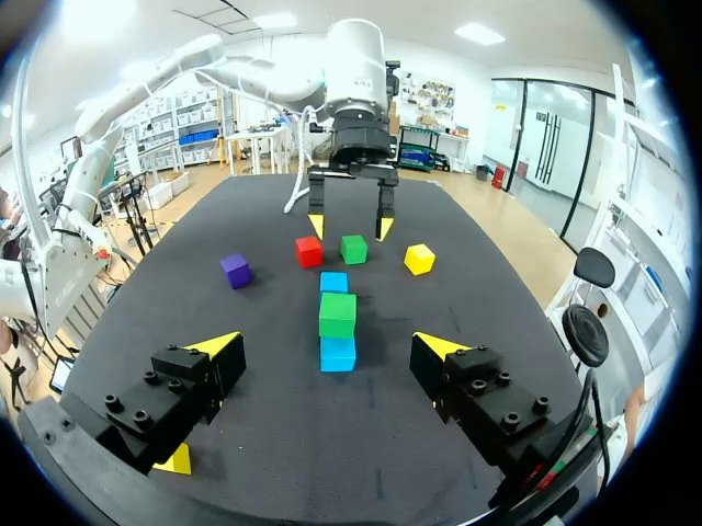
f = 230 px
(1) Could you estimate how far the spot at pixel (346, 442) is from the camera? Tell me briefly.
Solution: I'd estimate 0.143 m.
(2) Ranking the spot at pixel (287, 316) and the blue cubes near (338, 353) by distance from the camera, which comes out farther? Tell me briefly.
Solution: The spot at pixel (287, 316) is farther.
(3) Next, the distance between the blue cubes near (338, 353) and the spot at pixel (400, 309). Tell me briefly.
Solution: Roughly 0.112 m.
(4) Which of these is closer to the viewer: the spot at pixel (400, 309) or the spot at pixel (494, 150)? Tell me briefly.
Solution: The spot at pixel (400, 309), it seems.
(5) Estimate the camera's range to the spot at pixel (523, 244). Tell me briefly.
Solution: The depth is 1.877 m.
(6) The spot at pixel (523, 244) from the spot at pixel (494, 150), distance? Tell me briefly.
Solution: Straight line: 2.952 m.
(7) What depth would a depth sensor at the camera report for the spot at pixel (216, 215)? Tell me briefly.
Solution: It's about 0.445 m away.
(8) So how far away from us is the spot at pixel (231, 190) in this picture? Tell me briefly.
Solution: Looks like 0.567 m.
